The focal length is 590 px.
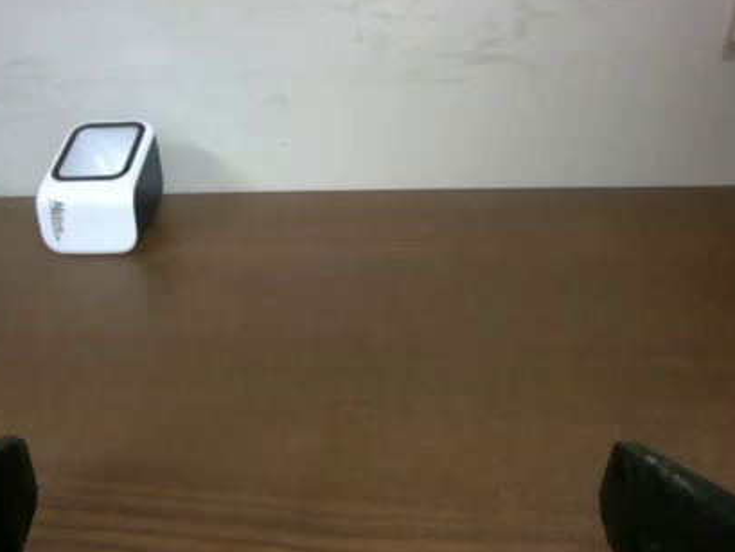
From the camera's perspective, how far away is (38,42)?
21.56 inches

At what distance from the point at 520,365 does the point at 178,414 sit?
0.215 m

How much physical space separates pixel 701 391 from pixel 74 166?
51.8cm

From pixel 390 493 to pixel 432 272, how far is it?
218mm

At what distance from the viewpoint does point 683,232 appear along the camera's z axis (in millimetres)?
536

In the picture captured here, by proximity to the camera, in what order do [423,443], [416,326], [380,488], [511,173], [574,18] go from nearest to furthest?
[380,488] → [423,443] → [416,326] → [574,18] → [511,173]

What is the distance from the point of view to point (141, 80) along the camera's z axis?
56.7 cm

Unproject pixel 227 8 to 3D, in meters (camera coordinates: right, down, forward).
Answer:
(-0.132, -0.252, 0.530)

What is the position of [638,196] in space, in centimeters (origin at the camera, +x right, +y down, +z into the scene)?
(26.8, -7.9, 60.1)

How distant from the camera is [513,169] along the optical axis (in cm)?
61.2

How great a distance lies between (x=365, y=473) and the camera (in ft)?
1.011

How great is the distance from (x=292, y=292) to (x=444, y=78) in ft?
0.868

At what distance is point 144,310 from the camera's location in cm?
43.6

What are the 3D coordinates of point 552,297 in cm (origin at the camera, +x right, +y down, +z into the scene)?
(13.7, 1.6, 45.0)

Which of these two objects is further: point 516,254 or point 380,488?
point 516,254

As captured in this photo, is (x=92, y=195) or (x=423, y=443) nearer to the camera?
(x=423, y=443)

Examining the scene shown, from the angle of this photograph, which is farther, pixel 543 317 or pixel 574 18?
pixel 574 18

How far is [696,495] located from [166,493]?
0.901ft

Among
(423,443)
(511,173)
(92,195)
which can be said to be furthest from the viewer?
(511,173)

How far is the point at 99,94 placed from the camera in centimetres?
57.4

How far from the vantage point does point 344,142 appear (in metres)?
0.598

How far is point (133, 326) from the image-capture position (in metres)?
0.418

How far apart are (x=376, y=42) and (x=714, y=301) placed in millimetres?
354
